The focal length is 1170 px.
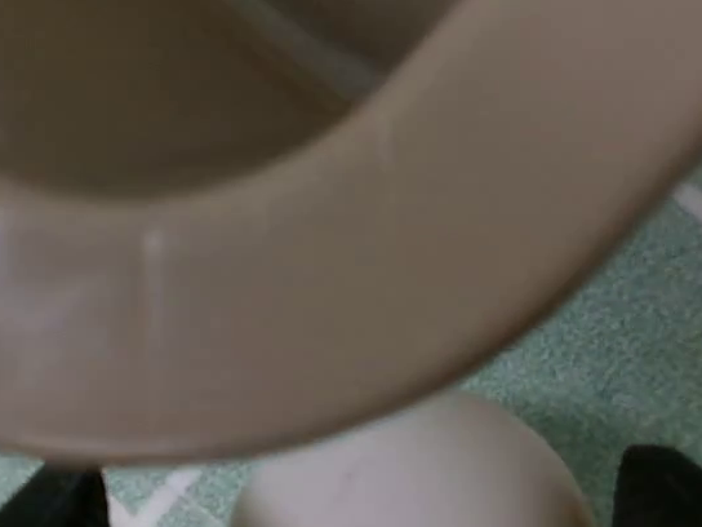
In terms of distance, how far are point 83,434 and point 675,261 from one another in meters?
0.099

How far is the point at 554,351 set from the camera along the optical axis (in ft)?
0.480

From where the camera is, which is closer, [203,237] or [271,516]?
[203,237]

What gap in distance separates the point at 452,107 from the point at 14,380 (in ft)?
0.091

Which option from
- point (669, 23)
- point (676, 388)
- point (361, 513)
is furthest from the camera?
point (676, 388)

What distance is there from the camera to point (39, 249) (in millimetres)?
63

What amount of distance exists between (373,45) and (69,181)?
88 millimetres

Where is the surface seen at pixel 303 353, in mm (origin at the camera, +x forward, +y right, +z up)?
(60, -2, -5)

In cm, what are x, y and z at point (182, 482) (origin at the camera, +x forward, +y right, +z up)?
(15.3, -2.2, -2.9)

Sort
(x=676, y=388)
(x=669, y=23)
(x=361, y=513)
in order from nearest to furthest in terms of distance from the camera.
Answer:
1. (x=669, y=23)
2. (x=361, y=513)
3. (x=676, y=388)

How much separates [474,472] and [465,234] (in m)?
0.059

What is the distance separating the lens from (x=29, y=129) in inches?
3.03

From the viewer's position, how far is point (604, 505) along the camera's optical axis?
0.144m

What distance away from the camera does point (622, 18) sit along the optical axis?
2.33 inches

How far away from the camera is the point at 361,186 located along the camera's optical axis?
6.1 cm

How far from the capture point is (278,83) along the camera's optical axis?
15.0 cm

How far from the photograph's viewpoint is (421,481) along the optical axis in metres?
0.112

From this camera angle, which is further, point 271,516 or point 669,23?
point 271,516

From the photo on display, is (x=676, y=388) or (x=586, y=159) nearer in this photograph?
(x=586, y=159)

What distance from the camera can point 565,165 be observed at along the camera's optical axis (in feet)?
0.194

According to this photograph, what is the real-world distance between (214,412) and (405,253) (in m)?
0.013

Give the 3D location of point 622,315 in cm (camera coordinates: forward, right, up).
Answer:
(14.5, 3.3, -0.6)
